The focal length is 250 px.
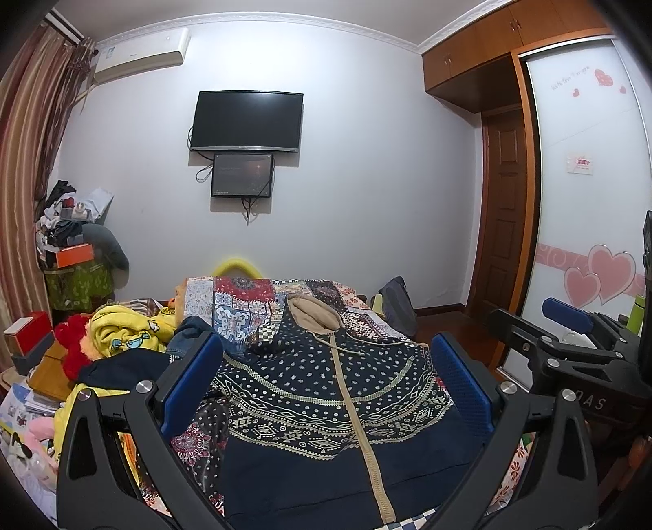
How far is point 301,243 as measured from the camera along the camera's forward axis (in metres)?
1.748

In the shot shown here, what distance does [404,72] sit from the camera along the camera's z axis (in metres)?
1.655

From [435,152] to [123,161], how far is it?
2500 millimetres

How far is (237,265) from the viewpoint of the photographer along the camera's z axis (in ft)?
5.369

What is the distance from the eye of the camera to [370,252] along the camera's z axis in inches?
75.20

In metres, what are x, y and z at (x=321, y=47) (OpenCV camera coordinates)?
(-0.045, -1.699, 1.427)

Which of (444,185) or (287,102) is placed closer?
(287,102)

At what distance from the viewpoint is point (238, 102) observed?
4.378 feet

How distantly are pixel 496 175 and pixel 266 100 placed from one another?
2.041 meters

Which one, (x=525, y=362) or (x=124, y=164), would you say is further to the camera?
(x=124, y=164)

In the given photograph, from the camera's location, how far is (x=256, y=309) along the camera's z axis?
86.8cm

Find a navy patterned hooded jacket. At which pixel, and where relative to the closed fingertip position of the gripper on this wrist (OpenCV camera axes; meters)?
(326, 391), offset (-0.002, 0.231, 0.337)

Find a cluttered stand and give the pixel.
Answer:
[78, 265]

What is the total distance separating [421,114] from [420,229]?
3.358ft

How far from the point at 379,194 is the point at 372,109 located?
68.8 cm

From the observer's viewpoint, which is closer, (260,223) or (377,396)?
(377,396)

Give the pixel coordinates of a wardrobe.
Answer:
(587,204)

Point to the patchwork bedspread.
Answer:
[245,302]

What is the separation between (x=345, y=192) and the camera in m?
1.752

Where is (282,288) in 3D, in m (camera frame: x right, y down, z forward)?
(-0.189, 0.104, 1.028)

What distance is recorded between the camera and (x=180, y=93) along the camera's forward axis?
1.245 meters
